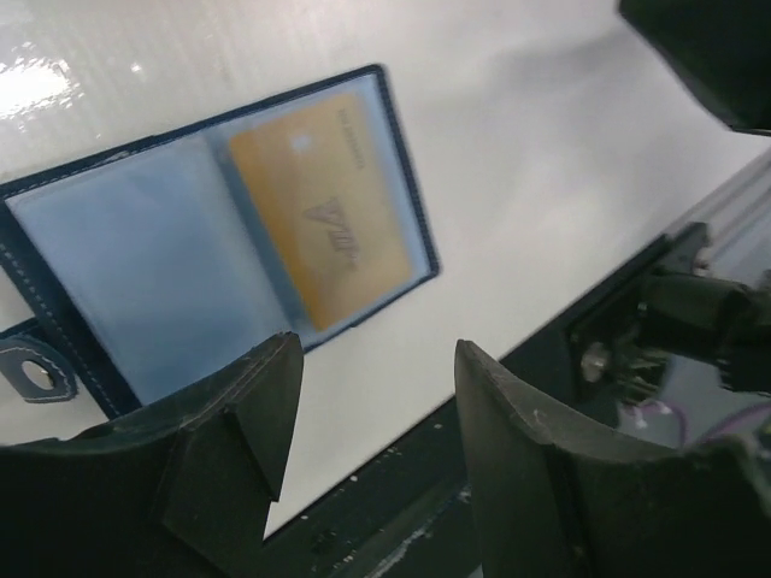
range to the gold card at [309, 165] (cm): 18.5
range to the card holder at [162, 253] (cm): 16.1
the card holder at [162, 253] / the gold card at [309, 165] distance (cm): 6.4
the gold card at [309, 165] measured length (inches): 3.4
